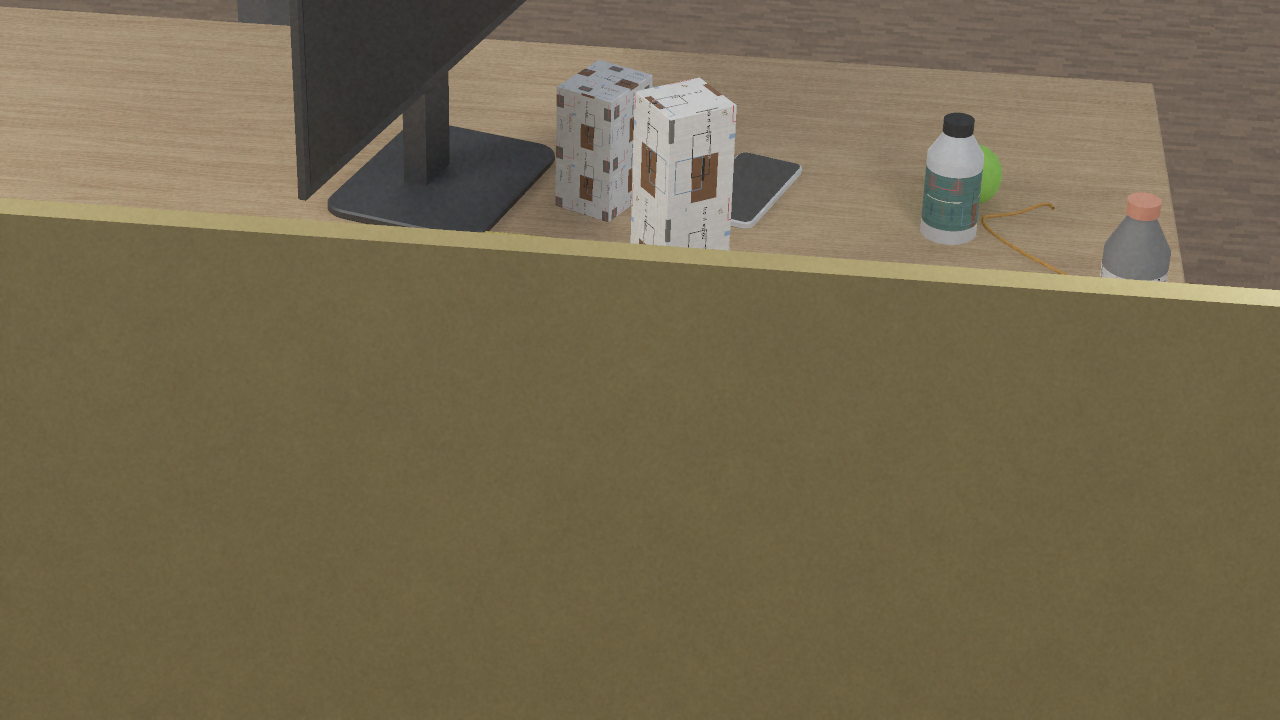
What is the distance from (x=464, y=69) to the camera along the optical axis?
2861mm

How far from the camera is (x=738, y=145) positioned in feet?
8.91

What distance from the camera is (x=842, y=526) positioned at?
5.357 ft

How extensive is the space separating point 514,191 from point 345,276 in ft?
3.36

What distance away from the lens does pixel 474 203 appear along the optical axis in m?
2.57

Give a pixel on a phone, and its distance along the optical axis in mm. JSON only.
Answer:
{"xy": [758, 186], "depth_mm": 2620}

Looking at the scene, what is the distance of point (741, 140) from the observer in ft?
8.95

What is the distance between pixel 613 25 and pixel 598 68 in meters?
2.02

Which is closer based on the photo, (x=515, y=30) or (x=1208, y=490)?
(x=1208, y=490)

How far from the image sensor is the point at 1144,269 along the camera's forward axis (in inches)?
89.95

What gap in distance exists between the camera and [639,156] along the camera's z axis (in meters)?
2.34

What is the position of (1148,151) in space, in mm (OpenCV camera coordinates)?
(538, -220, 2731)

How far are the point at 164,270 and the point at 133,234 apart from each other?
29 millimetres

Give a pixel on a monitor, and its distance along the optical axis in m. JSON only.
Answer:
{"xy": [386, 79], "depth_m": 2.427}

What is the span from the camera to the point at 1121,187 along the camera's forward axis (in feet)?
8.72

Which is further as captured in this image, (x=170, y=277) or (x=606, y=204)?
(x=606, y=204)

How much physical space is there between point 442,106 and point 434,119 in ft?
0.07

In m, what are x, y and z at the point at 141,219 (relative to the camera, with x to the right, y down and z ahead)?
(-0.304, -0.086, 1.576)

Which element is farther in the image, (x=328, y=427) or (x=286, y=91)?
(x=286, y=91)
